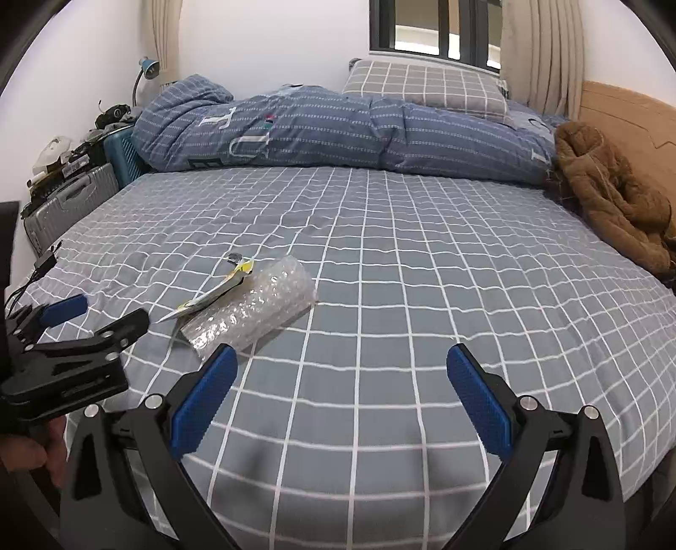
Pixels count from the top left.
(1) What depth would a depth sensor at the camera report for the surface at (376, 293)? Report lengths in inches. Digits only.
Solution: 11.4
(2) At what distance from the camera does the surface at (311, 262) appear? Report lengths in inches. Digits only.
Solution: 13.2
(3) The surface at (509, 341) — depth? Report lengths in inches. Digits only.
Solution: 9.2
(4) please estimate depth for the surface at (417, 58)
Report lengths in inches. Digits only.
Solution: 32.6
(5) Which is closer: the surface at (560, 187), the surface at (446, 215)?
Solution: surface at (446, 215)
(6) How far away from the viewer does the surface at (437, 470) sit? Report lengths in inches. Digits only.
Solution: 5.4
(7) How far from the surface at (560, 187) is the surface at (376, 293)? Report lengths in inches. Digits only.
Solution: 31.1
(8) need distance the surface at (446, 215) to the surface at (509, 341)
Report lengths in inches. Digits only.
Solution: 12.4
